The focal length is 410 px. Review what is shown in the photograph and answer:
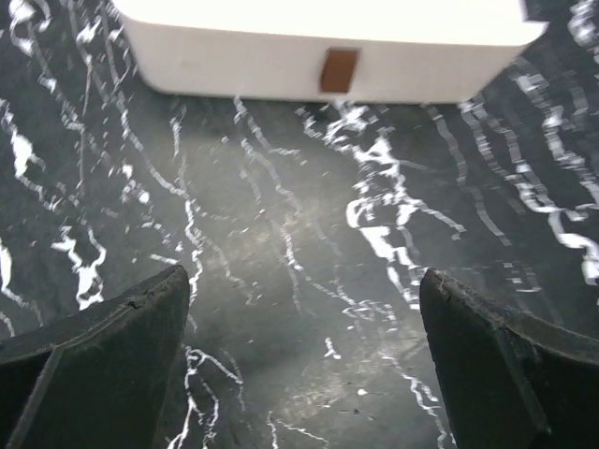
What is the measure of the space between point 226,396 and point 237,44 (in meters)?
0.219

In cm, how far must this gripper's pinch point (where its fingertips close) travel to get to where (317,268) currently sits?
13.5

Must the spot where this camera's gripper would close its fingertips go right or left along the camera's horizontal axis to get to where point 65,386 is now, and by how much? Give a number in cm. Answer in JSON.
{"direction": "left", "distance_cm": 4.4}

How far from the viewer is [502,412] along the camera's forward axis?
8.4cm

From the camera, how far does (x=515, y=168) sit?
325 millimetres

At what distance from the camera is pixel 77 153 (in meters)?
0.277

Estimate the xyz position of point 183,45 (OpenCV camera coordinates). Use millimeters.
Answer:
(-69, -108, 246)

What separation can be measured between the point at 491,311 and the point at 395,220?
0.669 ft

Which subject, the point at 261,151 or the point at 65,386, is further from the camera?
the point at 261,151

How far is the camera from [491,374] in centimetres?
8.8

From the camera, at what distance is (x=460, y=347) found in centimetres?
10.7

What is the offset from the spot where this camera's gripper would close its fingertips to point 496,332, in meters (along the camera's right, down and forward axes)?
(0.041, 0.004, -0.063)

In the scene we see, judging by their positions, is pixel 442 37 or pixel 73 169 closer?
pixel 442 37

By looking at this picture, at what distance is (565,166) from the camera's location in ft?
1.090

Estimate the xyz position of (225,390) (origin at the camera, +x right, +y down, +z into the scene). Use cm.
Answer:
(-4.7, 10.6, 25.8)

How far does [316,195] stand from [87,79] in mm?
182

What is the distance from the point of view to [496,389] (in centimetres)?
8.6

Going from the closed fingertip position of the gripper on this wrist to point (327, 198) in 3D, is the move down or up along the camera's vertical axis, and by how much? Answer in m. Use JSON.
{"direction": "up", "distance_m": 0.038}

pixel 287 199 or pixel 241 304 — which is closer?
pixel 241 304

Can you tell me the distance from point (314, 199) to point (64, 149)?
17.4 centimetres

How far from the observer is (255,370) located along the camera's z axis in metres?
0.263

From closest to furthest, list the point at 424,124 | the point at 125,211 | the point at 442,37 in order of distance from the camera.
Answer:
the point at 442,37
the point at 125,211
the point at 424,124

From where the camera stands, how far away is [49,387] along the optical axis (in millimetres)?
69

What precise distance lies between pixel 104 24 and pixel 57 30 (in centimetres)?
3.2

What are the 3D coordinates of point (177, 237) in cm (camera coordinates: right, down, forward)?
(-8.2, 0.9, 27.4)

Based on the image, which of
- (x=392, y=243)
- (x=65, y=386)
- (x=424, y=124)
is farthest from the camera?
(x=424, y=124)

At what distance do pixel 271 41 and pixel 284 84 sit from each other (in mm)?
44
